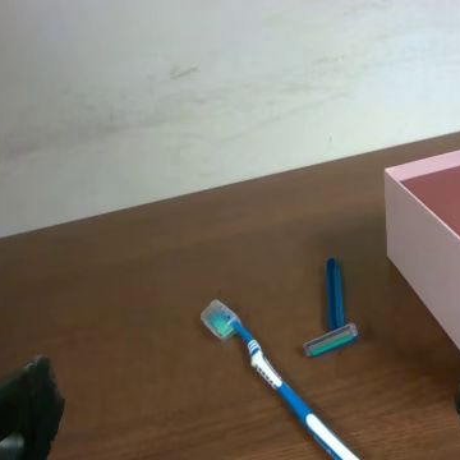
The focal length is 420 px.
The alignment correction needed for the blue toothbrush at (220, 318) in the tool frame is 4 cm to the left and 15 cm down.
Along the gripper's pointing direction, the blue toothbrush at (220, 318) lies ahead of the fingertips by 21 cm.
